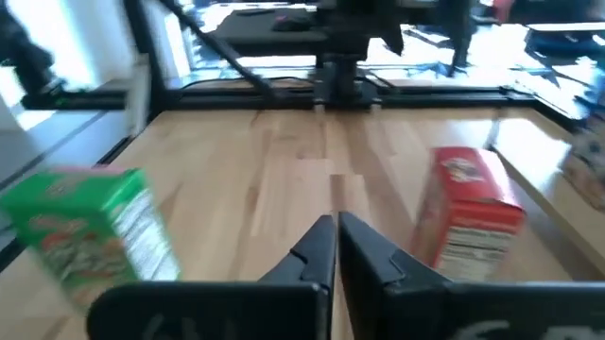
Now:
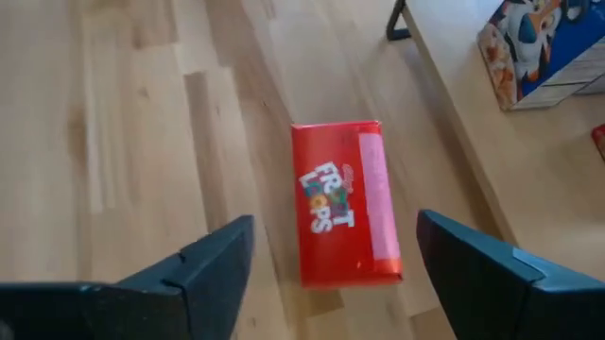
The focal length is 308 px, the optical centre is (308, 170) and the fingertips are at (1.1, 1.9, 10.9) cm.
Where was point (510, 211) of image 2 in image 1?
out of view
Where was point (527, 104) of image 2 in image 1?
out of view
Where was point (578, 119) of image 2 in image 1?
out of view
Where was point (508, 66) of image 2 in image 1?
[589, 176]
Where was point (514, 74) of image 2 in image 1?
[597, 179]
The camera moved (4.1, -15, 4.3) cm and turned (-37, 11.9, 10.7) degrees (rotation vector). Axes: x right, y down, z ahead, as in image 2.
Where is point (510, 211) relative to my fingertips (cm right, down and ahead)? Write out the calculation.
Match in image 1: out of view, so can't triangulate
Depth: about 20.8 cm
Right of the camera: about 13.9 cm
Down from the camera: about 2.8 cm
Offset = (right, down, depth) - fingertips = (13.9, 2.8, 20.8) - (1.1, 1.9, 10.9) = (12.8, 0.9, 9.9) cm
If I closed now, would that point be between the fingertips? no
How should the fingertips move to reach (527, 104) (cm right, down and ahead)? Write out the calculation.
Match in image 1: out of view, so can't triangulate
Depth: about 22.3 cm
Right of the camera: about 16.1 cm
Down from the camera: about -4.9 cm
Offset = (right, down, depth) - fingertips = (16.1, -4.9, 22.3) - (1.1, 1.9, 10.9) = (15.0, -6.8, 11.4) cm
If I closed now, would that point be between the fingertips? no
